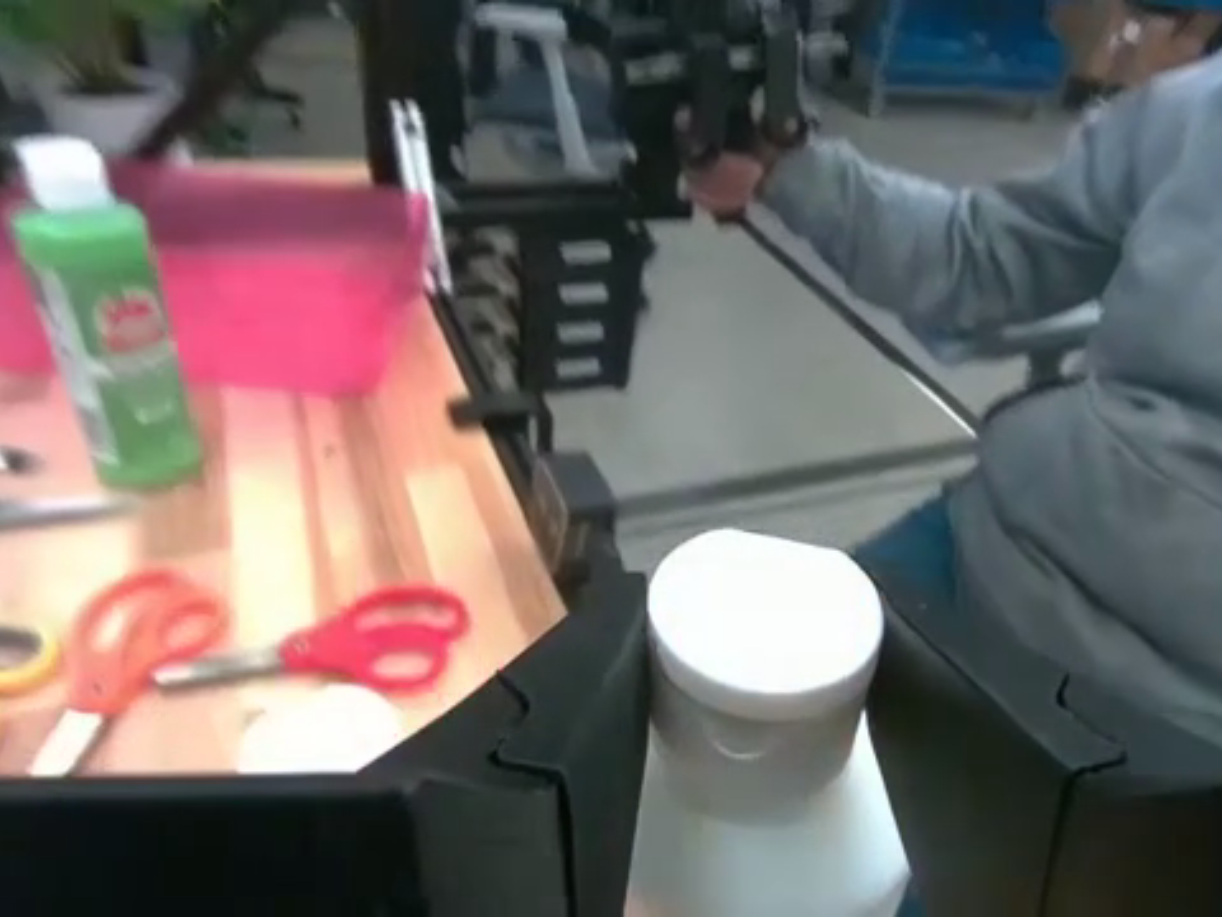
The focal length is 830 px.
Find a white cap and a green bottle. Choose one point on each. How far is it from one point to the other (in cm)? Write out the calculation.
White cap: pixel (62, 164), depth ~ 34.6 cm
Green bottle: pixel (80, 233), depth ~ 35.2 cm
Offset across the image ~ 2.8 cm
Depth offset = 35.2 - 34.6 = 0.6 cm
Distance = sqrt(offset across the image**2 + depth offset**2) = sqrt(2.8**2 + 0.6**2) = 2.9 cm
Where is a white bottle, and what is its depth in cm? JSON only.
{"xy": [770, 841], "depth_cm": 10.2}
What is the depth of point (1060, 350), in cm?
85.5
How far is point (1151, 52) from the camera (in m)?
4.93
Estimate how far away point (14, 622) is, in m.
0.34
